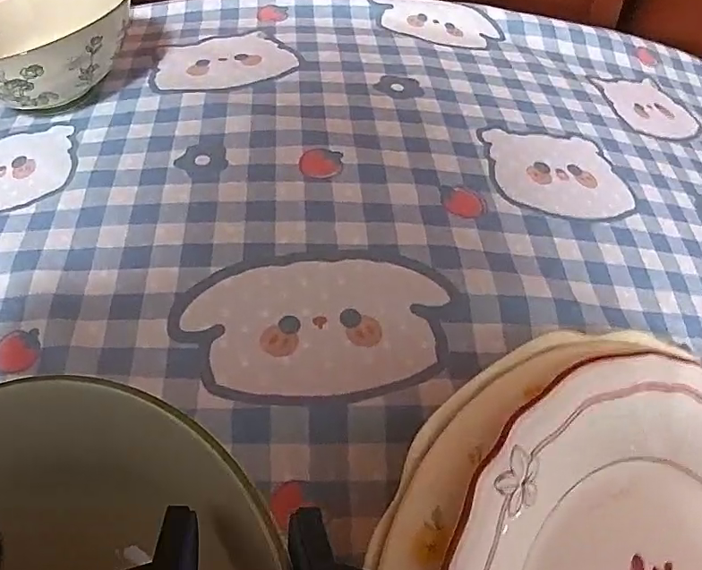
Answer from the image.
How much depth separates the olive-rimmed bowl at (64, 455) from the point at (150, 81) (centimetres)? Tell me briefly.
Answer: Depth difference is 22.3 cm.
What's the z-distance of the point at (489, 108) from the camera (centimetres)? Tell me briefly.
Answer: 35.3 cm from the camera.
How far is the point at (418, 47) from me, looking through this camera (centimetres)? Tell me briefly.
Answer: The point at (418, 47) sits about 39.3 cm away.
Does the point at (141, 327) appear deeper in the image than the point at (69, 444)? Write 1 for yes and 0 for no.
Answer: 1
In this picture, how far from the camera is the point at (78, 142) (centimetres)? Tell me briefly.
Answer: 30.0 cm, roughly.
